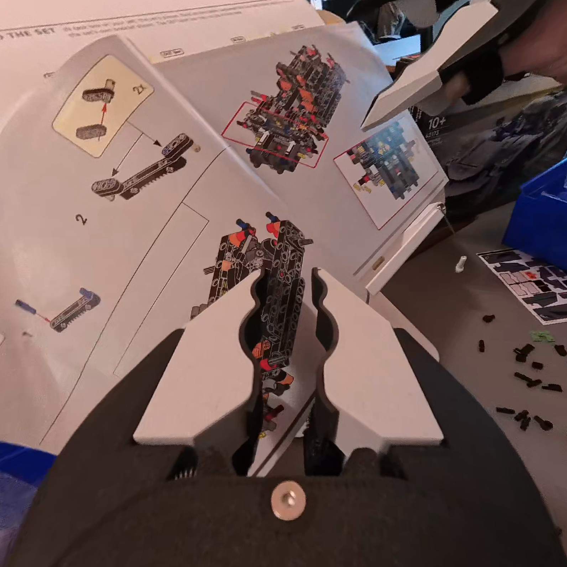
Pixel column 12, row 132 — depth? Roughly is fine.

~0.14m.

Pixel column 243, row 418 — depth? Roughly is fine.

~0.07m.

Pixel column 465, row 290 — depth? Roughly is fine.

~0.43m.

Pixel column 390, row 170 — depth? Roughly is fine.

~0.28m.

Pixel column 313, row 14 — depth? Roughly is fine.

~0.29m.

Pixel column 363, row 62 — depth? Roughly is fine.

~0.30m.

